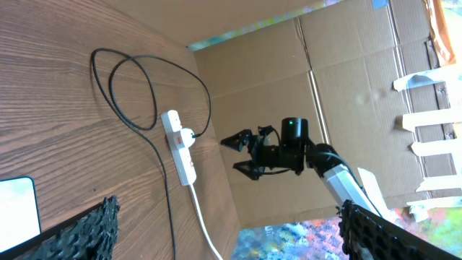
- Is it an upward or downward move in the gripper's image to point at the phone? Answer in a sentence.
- In my own camera frame, to point at the phone I have to go down.
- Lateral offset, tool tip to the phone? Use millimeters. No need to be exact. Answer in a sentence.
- To line the gripper up with the phone, it needs to move 236mm to the left.
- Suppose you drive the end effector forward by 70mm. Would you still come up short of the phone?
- Yep.
